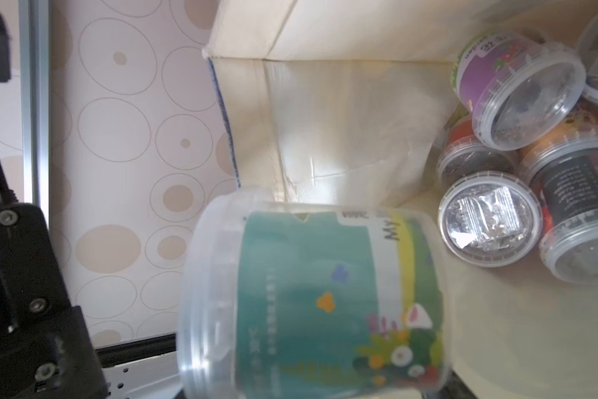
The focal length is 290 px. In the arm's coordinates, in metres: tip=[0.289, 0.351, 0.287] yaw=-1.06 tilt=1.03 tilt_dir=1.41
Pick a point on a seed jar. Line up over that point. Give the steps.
Seed jar: pixel (313, 309)
Spot straight below the gripper: (526, 307)
Error right in the image ~ 0.023 m, after correcting for the viewing angle (in raw pixels, the point is left of the landing spot)
Error up in the image ~ 0.026 m
Image right, in the arm's axes = (cos(yaw), sin(yaw)) = (cos(-1.06), sin(-1.06)) = (0.489, -0.872)
Image up, in the arm's axes = (-sin(yaw), cos(yaw)) = (0.872, 0.489)
Move = error right * image right + error up * image up = 0.023 * (0.489, -0.872) + 0.026 * (0.872, 0.489) = (0.034, -0.007) m
Goal = tip + move = (0.289, 0.351) + (0.034, -0.007) = (0.323, 0.344) m
Length of the move = sqrt(0.034**2 + (-0.007)**2) = 0.035 m
Already lined up (within 0.02 m)? 0.035 >= 0.02, so no
